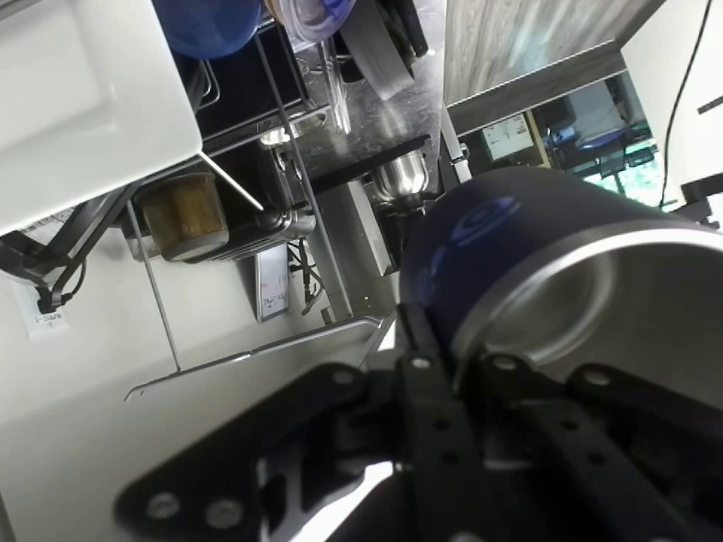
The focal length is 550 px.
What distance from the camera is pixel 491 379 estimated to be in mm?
124

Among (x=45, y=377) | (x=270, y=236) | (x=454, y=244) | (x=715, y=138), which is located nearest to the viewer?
(x=454, y=244)

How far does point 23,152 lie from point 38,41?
47 millimetres

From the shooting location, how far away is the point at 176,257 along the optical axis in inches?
28.91

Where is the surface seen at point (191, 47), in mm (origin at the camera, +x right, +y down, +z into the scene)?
(-84, -110, 269)

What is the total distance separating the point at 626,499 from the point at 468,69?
4.279m

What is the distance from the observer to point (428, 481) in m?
0.082

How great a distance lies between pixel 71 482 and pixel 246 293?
2.494 ft

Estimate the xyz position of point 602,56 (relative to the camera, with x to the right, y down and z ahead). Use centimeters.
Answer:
(193.4, -172.4, 456.2)

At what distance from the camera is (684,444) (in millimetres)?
107

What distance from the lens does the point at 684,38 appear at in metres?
3.556

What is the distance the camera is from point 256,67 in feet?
1.612

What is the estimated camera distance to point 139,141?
22.8cm

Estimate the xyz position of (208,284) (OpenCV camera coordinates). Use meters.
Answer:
(-0.327, 0.028, 1.163)

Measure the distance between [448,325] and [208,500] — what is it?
0.082 m

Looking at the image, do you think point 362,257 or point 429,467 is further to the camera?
point 362,257

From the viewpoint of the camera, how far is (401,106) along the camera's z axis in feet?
3.912

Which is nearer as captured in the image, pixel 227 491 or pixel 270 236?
pixel 227 491

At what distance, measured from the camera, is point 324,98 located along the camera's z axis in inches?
19.56

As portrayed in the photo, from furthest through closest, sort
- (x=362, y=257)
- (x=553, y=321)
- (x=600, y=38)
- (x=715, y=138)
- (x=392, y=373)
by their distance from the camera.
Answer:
1. (x=600, y=38)
2. (x=715, y=138)
3. (x=362, y=257)
4. (x=553, y=321)
5. (x=392, y=373)

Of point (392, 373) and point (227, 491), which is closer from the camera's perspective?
point (227, 491)

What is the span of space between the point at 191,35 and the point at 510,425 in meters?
0.237

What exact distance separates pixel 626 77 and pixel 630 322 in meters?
5.128
